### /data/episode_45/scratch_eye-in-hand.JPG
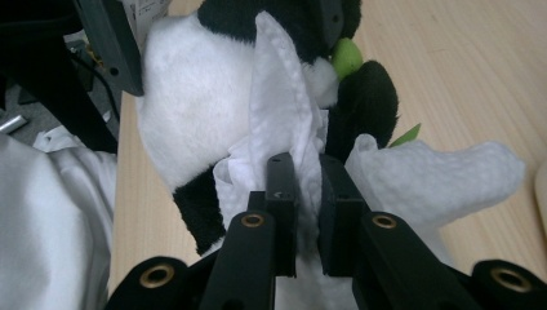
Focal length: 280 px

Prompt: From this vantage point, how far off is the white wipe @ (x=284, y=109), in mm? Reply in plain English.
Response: Somewhere near 93 mm.

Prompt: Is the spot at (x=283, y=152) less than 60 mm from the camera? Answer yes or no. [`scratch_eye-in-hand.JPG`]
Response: no

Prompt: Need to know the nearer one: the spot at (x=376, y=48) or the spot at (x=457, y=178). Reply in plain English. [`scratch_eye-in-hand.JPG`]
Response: The spot at (x=457, y=178).

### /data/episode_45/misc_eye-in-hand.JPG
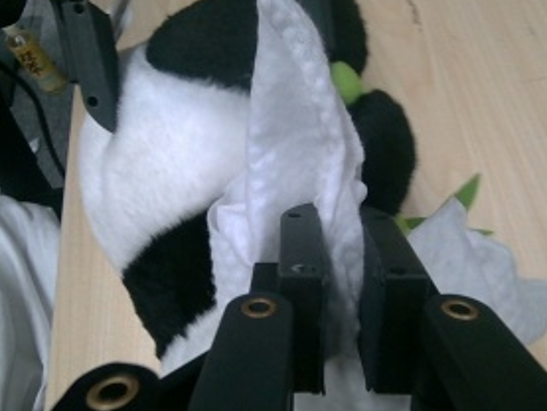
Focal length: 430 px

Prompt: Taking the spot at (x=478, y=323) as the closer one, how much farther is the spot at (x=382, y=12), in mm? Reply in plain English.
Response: 270 mm farther.

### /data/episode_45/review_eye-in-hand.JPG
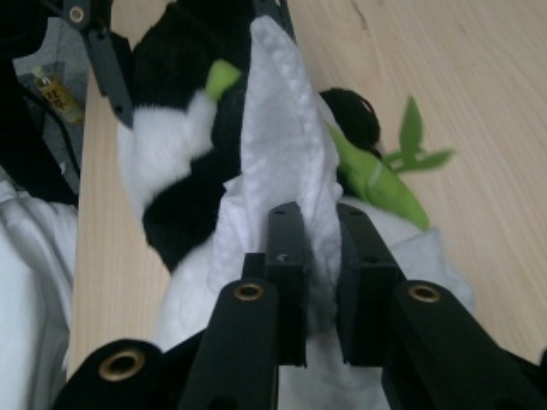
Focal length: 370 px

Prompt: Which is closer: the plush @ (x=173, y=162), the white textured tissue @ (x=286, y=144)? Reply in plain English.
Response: That would be the white textured tissue.

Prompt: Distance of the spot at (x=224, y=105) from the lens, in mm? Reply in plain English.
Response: Close to 137 mm.

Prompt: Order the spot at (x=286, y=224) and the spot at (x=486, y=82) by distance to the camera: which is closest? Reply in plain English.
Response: It looks like the spot at (x=286, y=224) is nearer.

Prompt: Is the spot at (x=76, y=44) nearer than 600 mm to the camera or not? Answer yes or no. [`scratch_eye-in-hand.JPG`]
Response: no

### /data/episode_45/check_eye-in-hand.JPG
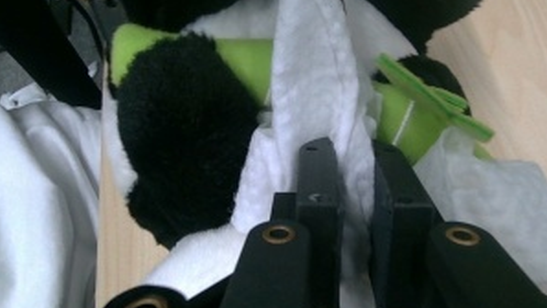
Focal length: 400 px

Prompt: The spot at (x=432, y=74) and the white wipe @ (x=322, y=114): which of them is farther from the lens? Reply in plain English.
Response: The spot at (x=432, y=74) sits farther back.

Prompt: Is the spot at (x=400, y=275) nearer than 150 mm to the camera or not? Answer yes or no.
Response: yes

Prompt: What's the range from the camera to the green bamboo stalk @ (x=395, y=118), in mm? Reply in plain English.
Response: It's about 94 mm away.

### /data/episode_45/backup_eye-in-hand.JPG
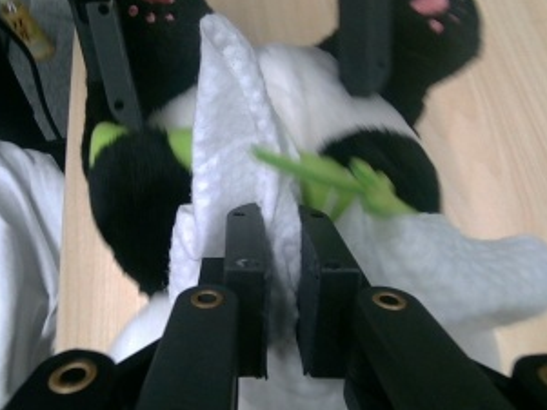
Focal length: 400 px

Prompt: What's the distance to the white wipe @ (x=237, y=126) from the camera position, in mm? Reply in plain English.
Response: The camera is 87 mm from the white wipe @ (x=237, y=126).

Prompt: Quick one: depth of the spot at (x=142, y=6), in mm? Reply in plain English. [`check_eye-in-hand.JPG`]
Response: Estimated at 127 mm.

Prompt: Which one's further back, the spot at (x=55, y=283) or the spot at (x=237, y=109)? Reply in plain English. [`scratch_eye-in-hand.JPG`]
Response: The spot at (x=55, y=283) is further.

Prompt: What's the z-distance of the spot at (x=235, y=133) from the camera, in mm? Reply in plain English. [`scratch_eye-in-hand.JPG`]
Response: 123 mm, roughly.

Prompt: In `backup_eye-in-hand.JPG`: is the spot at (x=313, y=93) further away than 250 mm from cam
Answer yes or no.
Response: no

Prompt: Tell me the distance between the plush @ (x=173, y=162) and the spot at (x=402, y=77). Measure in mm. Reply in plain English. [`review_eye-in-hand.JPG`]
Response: About 240 mm apart.

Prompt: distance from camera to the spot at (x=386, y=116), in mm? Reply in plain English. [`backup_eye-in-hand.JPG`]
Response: Roughly 138 mm.

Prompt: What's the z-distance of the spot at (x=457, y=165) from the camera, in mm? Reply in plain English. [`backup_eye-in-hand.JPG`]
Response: About 243 mm from the camera.

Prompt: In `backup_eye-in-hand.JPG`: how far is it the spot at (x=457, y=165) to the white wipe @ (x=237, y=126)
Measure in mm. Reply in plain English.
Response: Estimated: 194 mm.

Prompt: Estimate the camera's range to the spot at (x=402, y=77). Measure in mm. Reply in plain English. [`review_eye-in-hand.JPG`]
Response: Roughly 311 mm.

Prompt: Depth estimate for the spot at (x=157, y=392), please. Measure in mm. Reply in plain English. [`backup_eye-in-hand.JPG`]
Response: Around 47 mm.

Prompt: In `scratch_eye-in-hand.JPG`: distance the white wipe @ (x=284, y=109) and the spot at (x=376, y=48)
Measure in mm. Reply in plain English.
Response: Looks like 244 mm.

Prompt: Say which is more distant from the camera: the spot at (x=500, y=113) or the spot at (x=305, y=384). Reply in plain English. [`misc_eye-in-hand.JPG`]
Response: The farther one is the spot at (x=500, y=113).

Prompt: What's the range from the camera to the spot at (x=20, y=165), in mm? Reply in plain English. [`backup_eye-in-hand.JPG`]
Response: I'd estimate 338 mm.

